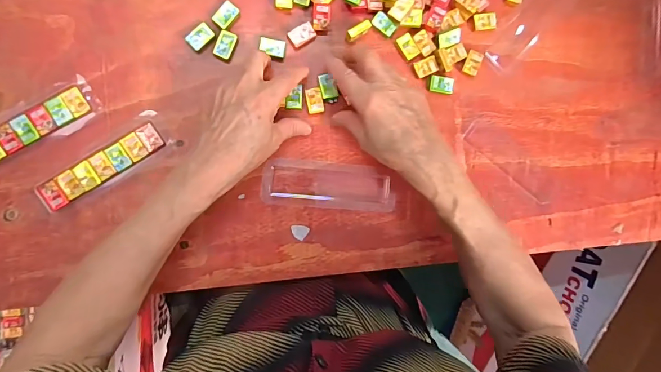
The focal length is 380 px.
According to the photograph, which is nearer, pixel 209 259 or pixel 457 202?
pixel 457 202

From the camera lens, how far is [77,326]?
288 mm

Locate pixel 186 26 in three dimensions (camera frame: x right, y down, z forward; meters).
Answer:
(-0.143, -0.158, 0.378)

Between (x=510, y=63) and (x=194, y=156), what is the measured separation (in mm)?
347

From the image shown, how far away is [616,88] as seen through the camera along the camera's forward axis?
44.1 cm

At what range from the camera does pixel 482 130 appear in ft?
1.384

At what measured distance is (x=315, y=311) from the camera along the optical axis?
1.339 feet

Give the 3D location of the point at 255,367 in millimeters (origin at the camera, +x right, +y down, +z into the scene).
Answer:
(-58, 140, 294)

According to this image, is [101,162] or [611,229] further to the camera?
[611,229]

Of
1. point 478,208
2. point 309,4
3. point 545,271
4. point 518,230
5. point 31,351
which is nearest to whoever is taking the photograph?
point 31,351

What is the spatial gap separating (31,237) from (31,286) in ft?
0.173

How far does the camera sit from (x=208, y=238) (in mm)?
387

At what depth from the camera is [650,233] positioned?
45.6 centimetres

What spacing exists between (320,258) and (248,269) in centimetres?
7.6

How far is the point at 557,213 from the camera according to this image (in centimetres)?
43.9

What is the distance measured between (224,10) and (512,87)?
0.317 metres

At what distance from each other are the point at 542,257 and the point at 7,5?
1.052 meters

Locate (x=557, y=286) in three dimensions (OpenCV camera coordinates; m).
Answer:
(0.523, 0.232, 0.878)

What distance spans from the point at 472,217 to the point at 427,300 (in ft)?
2.972

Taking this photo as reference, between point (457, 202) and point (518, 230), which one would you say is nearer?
point (457, 202)

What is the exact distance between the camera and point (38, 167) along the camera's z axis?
1.187 feet

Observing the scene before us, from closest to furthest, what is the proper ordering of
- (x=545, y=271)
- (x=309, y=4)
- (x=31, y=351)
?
(x=31, y=351) < (x=309, y=4) < (x=545, y=271)

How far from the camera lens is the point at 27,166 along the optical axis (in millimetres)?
361
